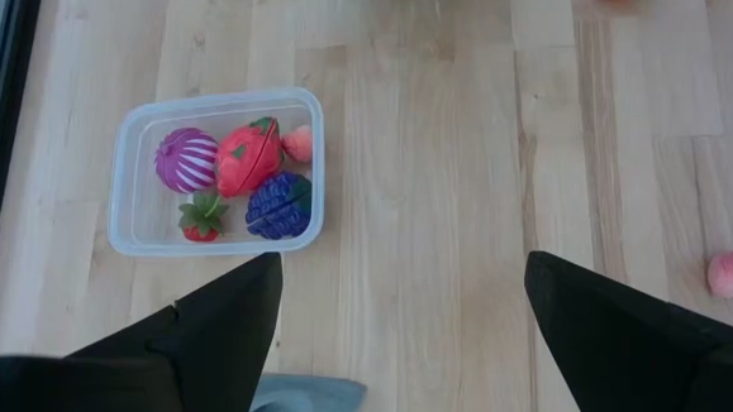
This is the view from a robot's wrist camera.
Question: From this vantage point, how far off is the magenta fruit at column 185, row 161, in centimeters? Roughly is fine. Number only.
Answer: 33

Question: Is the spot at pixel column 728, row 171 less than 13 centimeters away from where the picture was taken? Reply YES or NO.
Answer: NO.

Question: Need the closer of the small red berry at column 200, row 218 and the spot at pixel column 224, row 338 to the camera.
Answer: spot at pixel column 224, row 338

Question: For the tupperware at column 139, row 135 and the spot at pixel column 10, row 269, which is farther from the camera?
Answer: spot at pixel column 10, row 269

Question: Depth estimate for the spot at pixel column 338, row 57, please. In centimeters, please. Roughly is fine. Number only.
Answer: 36

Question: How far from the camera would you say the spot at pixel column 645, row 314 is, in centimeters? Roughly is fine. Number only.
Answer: 7

